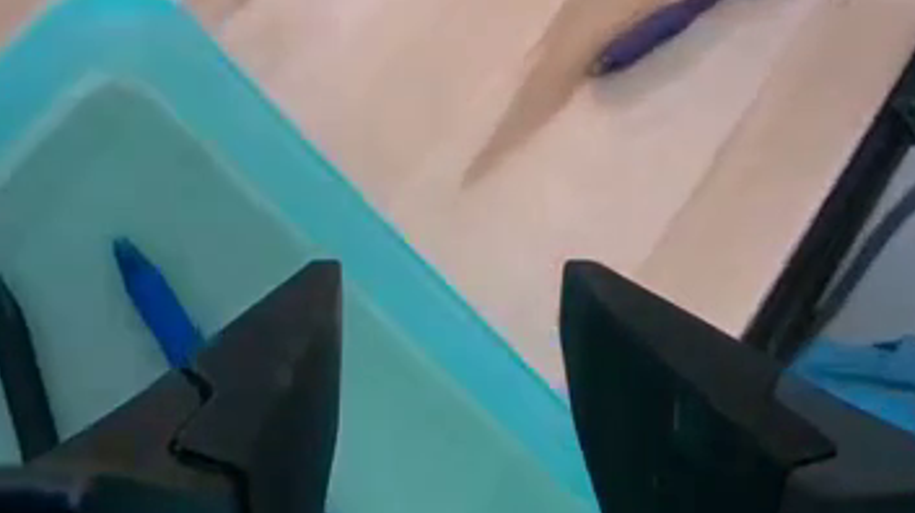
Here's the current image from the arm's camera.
Q: Give the straight-line distance between the black pen at pixel (14,364) and the tool tip. Report lengths in meters.
A: about 0.166 metres
Q: Where does the blue pen at pixel (156,307) sit relative to the end effector, in its frame, along all three axes, in meters?
A: left by 0.077 metres, down by 0.067 metres and forward by 0.115 metres
